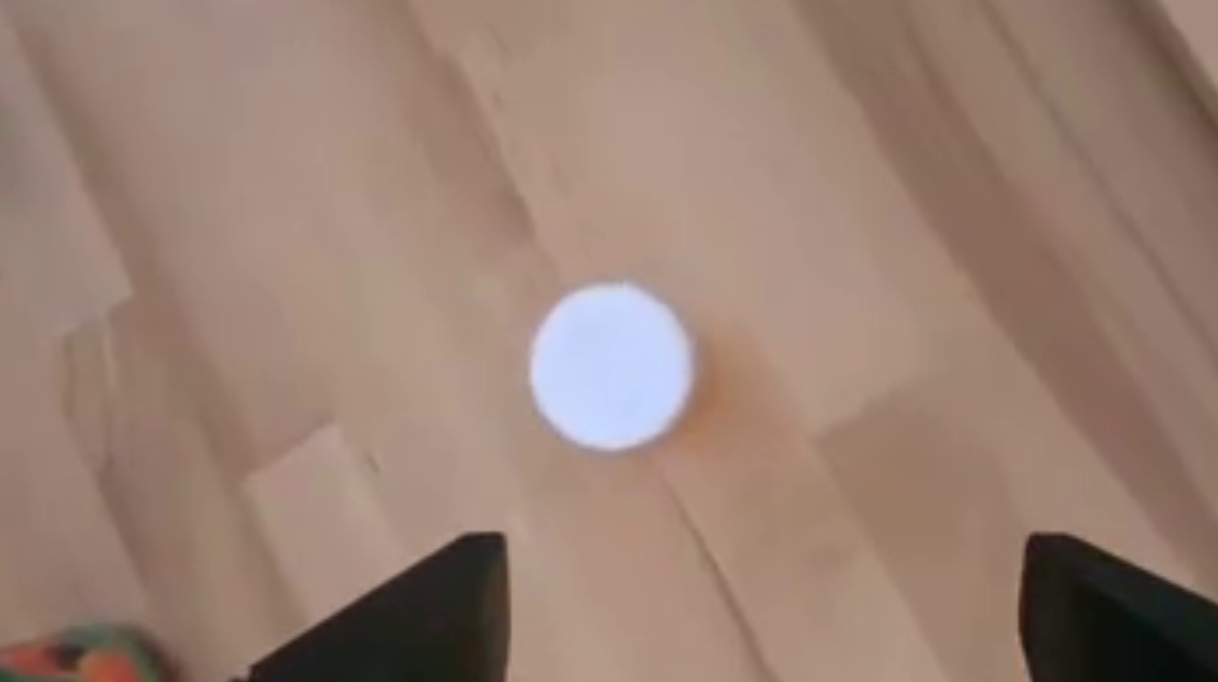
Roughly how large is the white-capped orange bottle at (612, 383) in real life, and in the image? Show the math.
Real size: about 4.4 cm
Opposite edges: (612, 285), (612, 449)
Size in pixels = 449 - 285 = 164 px
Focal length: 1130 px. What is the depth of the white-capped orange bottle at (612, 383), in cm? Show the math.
Distance from the camera = focal length * real size / size in pixels = 1130 * 4.4 / 164 = 30.3 cm
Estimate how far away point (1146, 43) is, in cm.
34.6
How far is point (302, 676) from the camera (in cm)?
7.4
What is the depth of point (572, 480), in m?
0.371
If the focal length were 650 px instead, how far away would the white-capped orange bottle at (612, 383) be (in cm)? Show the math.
Distance from the camera = focal length * real size / size in pixels = 650 * 4.4 / 164 = 17.4 cm
